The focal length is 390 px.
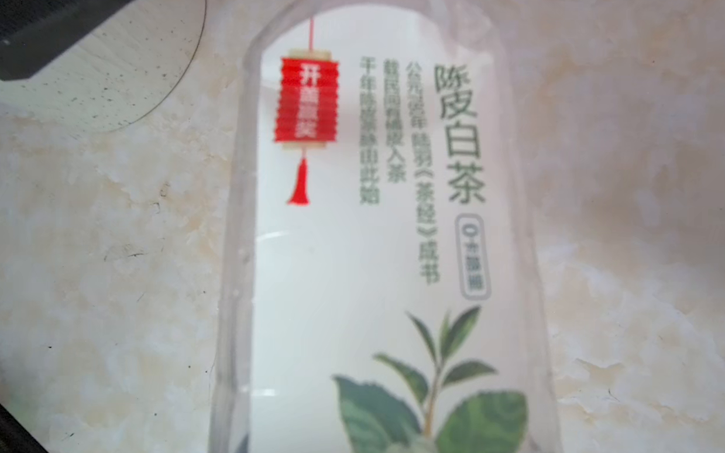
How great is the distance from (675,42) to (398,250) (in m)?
0.33

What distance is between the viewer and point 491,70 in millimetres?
73

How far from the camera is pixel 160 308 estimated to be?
0.37 metres

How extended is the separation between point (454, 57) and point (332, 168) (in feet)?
0.10

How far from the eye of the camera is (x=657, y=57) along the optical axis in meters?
0.27

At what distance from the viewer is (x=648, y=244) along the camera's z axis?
252 mm

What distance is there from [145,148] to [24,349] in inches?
8.65

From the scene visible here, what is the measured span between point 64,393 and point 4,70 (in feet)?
1.19

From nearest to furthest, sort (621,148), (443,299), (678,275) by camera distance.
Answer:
(443,299)
(678,275)
(621,148)

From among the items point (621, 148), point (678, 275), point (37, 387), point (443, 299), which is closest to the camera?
point (443, 299)

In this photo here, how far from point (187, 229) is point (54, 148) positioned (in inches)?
8.12

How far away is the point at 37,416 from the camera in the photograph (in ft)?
1.29

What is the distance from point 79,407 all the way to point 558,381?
411mm

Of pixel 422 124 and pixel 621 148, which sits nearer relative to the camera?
pixel 422 124

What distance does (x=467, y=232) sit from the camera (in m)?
0.06

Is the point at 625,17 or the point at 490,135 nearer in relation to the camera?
the point at 490,135

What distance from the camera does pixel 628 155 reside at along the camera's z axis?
0.27m

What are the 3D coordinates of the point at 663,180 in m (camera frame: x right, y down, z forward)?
(0.207, -0.030, 0.255)

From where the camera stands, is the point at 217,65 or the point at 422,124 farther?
the point at 217,65

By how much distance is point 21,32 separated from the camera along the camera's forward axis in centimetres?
12.3

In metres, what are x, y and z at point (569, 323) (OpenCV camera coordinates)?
(0.141, 0.062, 0.260)

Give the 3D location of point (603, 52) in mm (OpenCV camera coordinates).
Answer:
(182, -122, 283)

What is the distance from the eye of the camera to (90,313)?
0.40 meters
